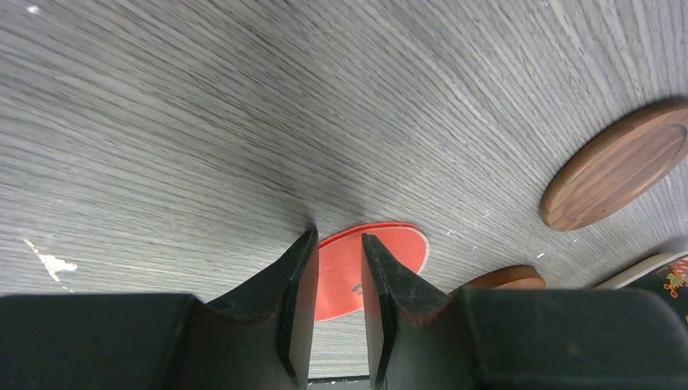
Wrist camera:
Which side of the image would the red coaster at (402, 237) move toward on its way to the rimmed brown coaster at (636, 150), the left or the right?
right
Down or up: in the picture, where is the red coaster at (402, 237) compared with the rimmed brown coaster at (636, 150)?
down
